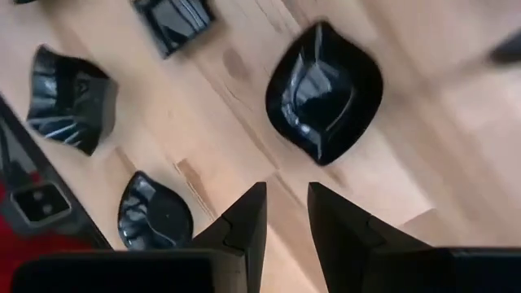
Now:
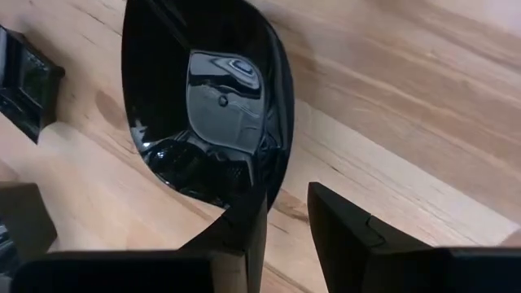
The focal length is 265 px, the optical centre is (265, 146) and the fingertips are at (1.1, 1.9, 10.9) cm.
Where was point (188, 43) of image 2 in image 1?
[318, 56]
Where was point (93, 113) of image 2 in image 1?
[216, 59]
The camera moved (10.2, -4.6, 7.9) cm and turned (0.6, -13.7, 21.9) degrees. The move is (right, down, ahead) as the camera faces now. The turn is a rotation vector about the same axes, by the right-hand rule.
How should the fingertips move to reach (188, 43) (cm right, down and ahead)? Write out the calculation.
In image 1: (318, 56)
Lens distortion: small
Without the rotation = (318, 56) rotated by (-0.6, 13.7, -21.9) degrees = (346, 27)
Shift in x = 346 - 188 = 158 px
Pixels from centre = 346 - 265 = 81 px
Depth = (focal length × move right - pixels from centre × move ahead) / shift = (265 × 10.2 - 81 × 7.9) / 158 = (2703 - 639.9) / 158 = 2063.1 / 158 = 13.1 cm
Right of the camera = (x - centre x) × depth / focal length = (188 - 265) × 13.1 / 265 = -3.8 cm
Down from the camera = (y - centre y) × depth / focal length = (43 - 146) × 13.1 / 265 = -5.1 cm
From the fingertips = (right, down, depth) - fingertips = (-3.8, -5.1, 13.1) - (1.1, 1.9, 10.9) = (-4.9, -7.0, 2.2) cm
If I closed now, would that point be between the fingertips? no
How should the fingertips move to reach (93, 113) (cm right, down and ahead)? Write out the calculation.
In image 1: (216, 59)
Lens distortion: small
Without the rotation = (216, 59) rotated by (-0.6, 13.7, -21.9) degrees = (251, 76)
Shift in x = 251 - 93 = 158 px
Pixels from centre = 251 - 265 = -14 px
Depth = (focal length × move right - pixels from centre × move ahead) / shift = (265 × 10.2 - (-14) × 7.9) / 158 = (2703 - (-110.6)) / 158 = 2813.6 / 158 = 17.8 cm
Right of the camera ≈ -11.7 cm
Down from the camera ≈ -2.3 cm
From the fingertips = (right, down, depth) - fingertips = (-11.7, -2.3, 17.8) - (1.1, 1.9, 10.9) = (-12.8, -4.2, 6.9) cm
If I closed now, would that point be between the fingertips? no
